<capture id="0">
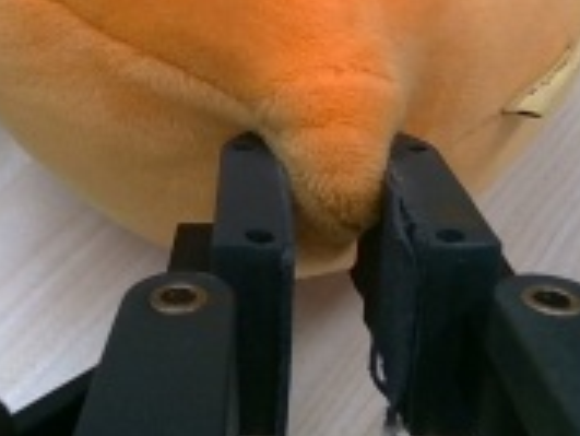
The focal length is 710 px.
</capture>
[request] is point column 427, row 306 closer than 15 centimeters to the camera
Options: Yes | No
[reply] Yes
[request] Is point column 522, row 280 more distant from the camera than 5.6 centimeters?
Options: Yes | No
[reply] Yes
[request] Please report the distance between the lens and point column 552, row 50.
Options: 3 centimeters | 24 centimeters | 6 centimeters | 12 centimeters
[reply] 12 centimeters
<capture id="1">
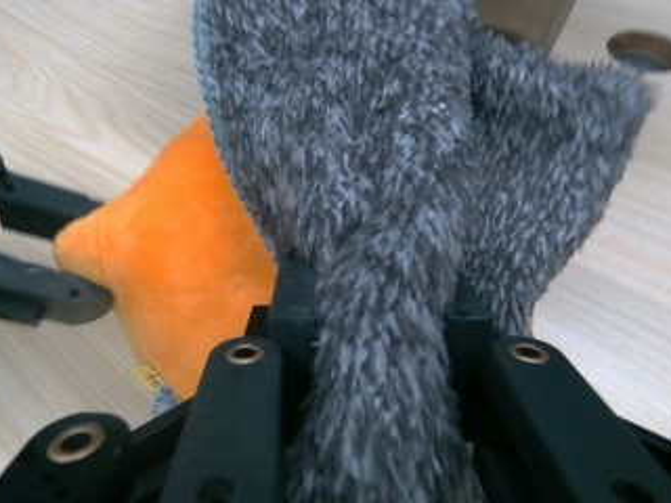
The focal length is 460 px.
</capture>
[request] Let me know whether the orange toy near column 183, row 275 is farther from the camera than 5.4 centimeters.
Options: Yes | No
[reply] Yes
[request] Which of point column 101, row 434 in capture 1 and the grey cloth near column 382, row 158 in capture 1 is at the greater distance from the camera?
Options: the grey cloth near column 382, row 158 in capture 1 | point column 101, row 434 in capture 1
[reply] the grey cloth near column 382, row 158 in capture 1
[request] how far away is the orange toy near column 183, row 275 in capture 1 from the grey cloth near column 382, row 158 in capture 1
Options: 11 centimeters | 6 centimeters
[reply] 6 centimeters
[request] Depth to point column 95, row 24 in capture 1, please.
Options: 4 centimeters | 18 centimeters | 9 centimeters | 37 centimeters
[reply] 37 centimeters
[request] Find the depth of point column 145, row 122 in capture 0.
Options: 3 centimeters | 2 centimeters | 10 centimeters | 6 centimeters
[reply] 10 centimeters
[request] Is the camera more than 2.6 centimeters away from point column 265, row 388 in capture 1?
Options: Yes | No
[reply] Yes
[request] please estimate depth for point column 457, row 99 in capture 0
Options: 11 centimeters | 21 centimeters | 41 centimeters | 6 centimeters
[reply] 11 centimeters
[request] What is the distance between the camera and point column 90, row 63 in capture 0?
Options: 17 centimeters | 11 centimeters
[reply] 11 centimeters
